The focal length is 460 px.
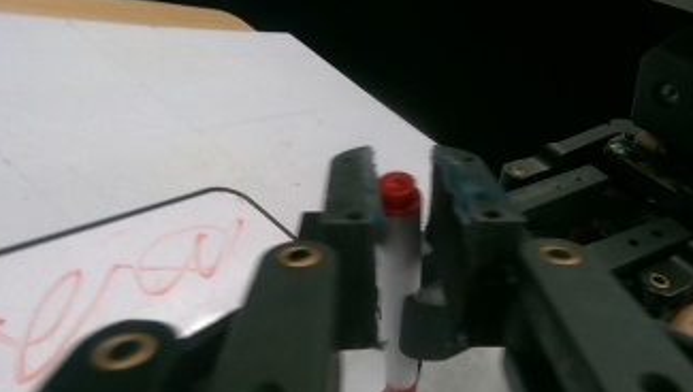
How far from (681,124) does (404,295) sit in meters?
0.105

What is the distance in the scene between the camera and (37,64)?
31.6 cm

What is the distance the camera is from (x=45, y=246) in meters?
0.205

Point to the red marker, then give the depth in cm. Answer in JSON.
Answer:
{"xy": [399, 314], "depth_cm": 11.2}

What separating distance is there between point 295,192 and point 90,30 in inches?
8.59

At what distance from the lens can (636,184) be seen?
0.148m

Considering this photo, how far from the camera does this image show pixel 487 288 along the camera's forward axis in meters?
0.080

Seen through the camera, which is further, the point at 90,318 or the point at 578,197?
the point at 90,318

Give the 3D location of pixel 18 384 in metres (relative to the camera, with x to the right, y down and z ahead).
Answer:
(-0.108, 0.063, 0.157)

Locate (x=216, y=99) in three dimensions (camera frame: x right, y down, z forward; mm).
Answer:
(-105, -79, 389)

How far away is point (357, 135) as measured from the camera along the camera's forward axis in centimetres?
46.1

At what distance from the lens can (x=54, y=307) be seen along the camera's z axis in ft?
0.601

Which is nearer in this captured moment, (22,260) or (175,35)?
(22,260)

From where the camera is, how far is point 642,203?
14.7cm

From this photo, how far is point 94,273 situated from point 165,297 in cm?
3.0

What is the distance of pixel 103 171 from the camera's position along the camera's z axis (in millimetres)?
261

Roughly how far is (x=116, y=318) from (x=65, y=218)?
64 mm

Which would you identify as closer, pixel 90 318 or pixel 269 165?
pixel 90 318
